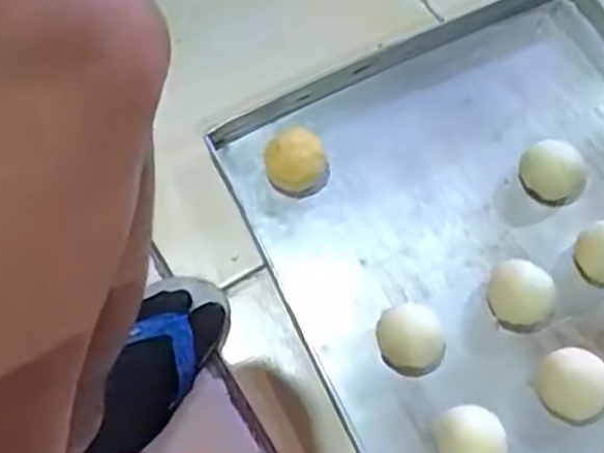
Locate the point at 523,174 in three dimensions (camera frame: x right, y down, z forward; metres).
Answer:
(0.222, -0.052, 0.734)

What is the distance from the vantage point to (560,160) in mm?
709

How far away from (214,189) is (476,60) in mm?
315

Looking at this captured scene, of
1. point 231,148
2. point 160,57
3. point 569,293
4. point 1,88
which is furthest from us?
point 231,148

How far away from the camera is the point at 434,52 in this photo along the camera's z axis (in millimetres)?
790

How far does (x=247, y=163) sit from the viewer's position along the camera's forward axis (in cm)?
75.0

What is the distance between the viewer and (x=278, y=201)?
2.403ft

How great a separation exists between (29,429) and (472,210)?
51.2 centimetres

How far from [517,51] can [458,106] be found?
0.089 meters

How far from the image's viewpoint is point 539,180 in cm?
72.5

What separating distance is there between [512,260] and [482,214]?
0.059 metres

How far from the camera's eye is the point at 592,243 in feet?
2.257

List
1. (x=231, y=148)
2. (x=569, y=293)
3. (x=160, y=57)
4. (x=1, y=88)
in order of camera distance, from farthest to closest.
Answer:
(x=231, y=148)
(x=569, y=293)
(x=160, y=57)
(x=1, y=88)

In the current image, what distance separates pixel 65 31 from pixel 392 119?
552 mm

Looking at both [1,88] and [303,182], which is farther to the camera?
[303,182]

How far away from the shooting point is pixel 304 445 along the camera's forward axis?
2.136ft

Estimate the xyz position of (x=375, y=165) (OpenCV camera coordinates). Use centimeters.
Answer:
(7.7, -6.3, 75.6)

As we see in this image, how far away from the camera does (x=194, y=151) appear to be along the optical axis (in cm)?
78.1

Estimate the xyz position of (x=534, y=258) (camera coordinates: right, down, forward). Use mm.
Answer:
(223, 30, 705)

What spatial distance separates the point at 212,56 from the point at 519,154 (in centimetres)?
35.5

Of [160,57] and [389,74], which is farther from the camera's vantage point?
[389,74]

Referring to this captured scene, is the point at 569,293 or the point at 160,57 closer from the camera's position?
the point at 160,57

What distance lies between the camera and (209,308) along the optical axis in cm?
67.1
